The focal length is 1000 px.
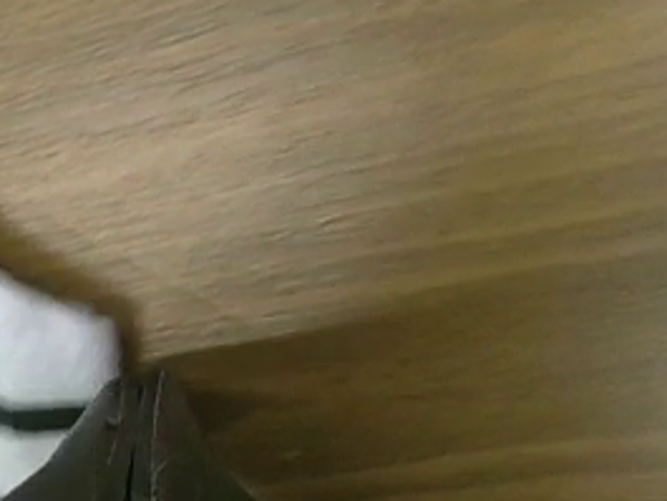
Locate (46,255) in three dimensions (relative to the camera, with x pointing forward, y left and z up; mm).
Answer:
(149, 44, -1)

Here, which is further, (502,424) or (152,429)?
(502,424)

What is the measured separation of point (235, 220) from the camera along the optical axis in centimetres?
14.2

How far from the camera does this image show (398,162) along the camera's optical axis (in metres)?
0.136

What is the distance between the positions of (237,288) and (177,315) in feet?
0.035

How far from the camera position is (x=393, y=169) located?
137mm

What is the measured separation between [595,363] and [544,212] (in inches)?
0.83

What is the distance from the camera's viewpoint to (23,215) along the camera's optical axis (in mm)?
148

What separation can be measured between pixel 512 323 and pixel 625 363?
15mm

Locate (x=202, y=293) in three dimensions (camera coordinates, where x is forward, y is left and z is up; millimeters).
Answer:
(145, 19, -6)

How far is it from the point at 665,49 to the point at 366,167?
39 millimetres

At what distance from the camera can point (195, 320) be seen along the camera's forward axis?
0.479 feet

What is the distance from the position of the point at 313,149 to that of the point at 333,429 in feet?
0.132

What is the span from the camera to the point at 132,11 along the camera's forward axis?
14.0 centimetres

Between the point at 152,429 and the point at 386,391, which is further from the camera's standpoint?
the point at 386,391

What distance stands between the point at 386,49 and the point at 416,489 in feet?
0.202

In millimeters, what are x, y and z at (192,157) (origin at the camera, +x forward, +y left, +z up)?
(142, 20, 13)

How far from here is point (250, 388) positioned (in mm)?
146

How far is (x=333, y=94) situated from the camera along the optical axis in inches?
5.37

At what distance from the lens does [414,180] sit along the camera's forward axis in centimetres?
13.7
